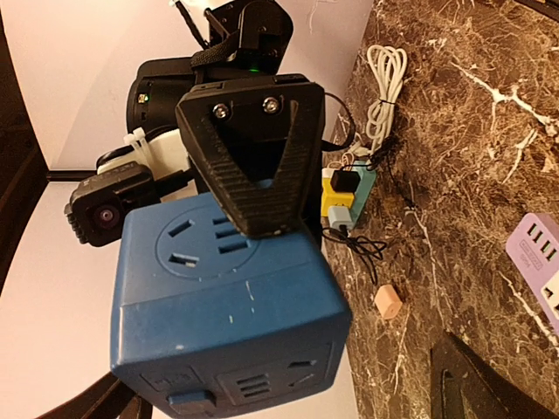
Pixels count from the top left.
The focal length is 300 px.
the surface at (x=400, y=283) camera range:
17 in
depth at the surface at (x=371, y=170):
21 in
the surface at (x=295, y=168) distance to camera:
4 in
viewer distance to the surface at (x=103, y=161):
6 in
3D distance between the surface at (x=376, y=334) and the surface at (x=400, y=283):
5 in
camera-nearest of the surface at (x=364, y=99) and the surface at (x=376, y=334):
the surface at (x=376, y=334)
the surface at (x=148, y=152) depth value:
6 in
